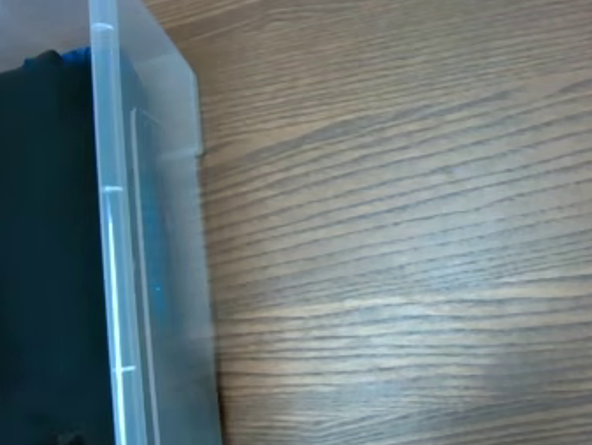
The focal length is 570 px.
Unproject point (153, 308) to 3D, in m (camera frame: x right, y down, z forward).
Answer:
(-0.071, 0.044, 0.296)

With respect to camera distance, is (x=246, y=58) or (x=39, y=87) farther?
(x=246, y=58)

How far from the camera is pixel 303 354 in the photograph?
0.363m

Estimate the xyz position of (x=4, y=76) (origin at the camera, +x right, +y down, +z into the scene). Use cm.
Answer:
(-16.9, -8.5, 35.6)

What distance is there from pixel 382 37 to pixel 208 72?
0.415 feet

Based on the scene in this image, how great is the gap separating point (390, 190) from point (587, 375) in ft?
0.536

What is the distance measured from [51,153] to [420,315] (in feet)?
0.766

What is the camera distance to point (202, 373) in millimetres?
354

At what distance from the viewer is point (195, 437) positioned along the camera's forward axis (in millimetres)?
317

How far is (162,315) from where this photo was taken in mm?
307

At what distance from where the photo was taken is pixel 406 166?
368 mm

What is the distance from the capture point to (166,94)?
0.373 m

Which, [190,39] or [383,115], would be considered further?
[190,39]

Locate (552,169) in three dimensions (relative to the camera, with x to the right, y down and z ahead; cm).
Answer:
(15.9, -3.3, 34.1)

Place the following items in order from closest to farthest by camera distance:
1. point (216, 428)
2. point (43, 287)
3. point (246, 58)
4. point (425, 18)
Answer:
1. point (43, 287)
2. point (216, 428)
3. point (425, 18)
4. point (246, 58)

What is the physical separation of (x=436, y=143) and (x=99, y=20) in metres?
0.205

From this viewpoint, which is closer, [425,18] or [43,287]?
[43,287]

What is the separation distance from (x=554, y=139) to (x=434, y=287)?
0.389 feet

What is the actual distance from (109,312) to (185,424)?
0.088 m

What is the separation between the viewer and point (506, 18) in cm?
36.8

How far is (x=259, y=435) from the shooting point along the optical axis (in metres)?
0.362

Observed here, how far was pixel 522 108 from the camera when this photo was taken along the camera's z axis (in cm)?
35.3

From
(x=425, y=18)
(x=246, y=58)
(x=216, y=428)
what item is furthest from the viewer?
(x=246, y=58)
